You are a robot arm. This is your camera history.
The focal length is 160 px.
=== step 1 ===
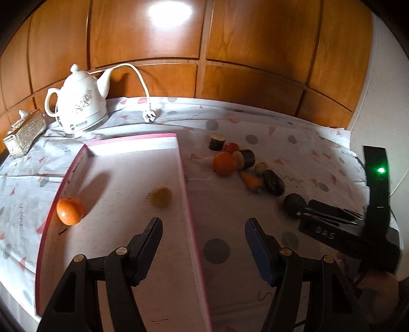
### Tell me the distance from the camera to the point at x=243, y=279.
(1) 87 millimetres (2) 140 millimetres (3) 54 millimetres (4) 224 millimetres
2

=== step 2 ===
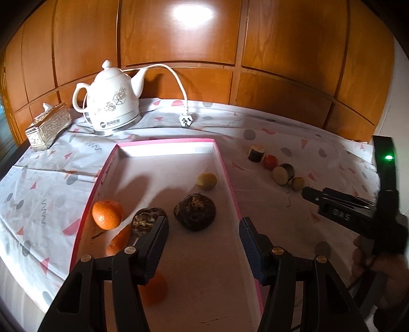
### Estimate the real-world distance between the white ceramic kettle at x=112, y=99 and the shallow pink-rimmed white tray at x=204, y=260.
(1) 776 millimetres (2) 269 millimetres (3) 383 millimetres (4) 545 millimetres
3

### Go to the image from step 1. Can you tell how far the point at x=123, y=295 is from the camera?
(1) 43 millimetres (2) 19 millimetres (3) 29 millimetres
1

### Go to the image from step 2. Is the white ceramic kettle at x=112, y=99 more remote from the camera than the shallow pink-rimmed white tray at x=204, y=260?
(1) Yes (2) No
1

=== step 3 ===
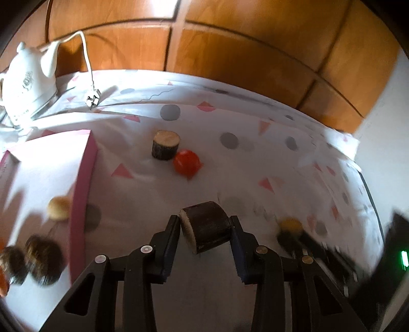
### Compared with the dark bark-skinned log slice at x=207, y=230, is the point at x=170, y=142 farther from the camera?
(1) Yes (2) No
1

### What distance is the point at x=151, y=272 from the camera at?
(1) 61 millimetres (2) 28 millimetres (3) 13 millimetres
1

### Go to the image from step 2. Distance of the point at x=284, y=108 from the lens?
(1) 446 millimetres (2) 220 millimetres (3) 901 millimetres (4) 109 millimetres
1

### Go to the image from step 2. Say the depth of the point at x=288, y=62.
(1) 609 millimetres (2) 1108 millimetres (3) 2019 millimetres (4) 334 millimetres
4

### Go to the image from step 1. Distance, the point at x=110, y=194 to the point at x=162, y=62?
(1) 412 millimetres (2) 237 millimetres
1

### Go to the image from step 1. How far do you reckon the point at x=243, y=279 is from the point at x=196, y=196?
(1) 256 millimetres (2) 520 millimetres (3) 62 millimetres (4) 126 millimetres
4

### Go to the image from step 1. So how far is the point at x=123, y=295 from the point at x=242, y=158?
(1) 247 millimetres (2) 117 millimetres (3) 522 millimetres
1

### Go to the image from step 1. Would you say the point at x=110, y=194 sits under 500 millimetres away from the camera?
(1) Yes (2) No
1

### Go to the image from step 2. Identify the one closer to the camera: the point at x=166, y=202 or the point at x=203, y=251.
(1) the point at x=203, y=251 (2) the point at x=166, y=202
1

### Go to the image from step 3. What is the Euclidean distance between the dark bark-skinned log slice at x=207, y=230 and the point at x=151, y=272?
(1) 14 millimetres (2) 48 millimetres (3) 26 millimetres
2

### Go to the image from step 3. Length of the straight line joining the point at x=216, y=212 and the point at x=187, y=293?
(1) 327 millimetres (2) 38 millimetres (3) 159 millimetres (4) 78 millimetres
4

